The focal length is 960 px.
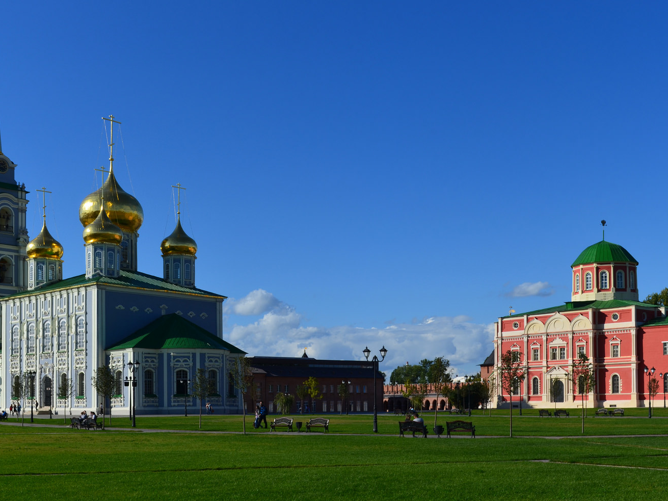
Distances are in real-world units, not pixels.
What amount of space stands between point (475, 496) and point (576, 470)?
4609 millimetres

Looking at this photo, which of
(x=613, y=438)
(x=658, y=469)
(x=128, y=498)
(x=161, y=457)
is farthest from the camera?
(x=613, y=438)

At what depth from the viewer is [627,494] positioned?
622 inches

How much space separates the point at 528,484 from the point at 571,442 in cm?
1236

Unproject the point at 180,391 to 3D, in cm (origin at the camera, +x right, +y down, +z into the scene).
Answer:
(-1130, 1036, 7036)

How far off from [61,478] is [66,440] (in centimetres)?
1519

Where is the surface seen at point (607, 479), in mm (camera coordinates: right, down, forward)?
(5101, 4275, 17864)

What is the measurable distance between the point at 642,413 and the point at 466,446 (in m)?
41.5

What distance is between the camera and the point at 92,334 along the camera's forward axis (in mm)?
73733

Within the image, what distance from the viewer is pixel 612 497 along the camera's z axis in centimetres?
1539

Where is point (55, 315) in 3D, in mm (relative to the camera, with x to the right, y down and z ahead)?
(-22892, 5320, 78480)

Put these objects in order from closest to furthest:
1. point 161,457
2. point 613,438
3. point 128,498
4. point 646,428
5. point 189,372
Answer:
point 128,498 < point 161,457 < point 613,438 < point 646,428 < point 189,372

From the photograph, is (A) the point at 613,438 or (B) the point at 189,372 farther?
(B) the point at 189,372

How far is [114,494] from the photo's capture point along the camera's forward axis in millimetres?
16450

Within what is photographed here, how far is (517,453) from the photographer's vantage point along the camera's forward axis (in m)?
24.5

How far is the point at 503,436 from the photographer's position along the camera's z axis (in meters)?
33.5

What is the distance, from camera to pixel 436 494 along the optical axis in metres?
16.2

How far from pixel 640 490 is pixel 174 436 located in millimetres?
22696

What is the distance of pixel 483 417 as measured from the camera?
194 feet

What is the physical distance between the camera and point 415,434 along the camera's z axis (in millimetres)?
35158

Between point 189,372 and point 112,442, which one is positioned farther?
point 189,372

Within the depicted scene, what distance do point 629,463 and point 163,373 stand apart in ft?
172
